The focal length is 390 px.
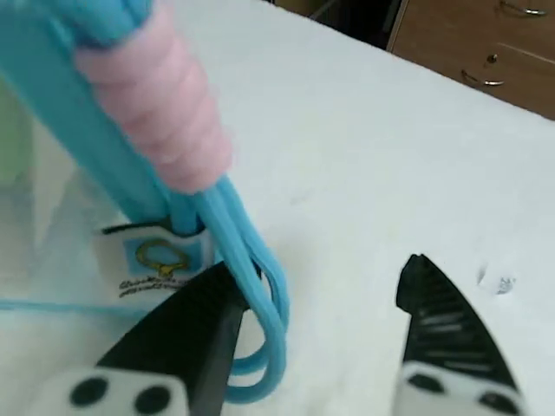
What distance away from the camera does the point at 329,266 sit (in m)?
0.205

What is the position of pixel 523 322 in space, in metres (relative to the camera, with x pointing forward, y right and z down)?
(0.195, 0.118, 0.057)

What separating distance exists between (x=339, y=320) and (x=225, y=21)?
0.886 feet

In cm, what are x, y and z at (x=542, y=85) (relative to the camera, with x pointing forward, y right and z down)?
(81.7, 53.5, -25.7)

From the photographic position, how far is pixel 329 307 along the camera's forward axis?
19.2 cm

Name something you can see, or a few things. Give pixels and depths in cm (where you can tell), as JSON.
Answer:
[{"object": "small white label", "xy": [157, 259], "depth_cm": 12.5}, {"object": "pink bead", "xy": [164, 104]}]

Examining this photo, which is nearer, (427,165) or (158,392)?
(158,392)

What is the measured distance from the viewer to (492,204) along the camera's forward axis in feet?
0.785

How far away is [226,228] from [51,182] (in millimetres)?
165

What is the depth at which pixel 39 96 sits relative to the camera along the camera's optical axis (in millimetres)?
83

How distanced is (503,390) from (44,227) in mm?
213

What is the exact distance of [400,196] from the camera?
23.7 cm

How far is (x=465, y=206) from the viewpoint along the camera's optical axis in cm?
23.6

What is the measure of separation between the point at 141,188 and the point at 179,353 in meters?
0.044

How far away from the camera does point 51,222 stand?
20.7 cm

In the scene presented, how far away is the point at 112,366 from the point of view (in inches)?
3.31

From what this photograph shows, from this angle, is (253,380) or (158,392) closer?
(158,392)

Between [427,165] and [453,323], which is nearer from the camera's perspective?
[453,323]
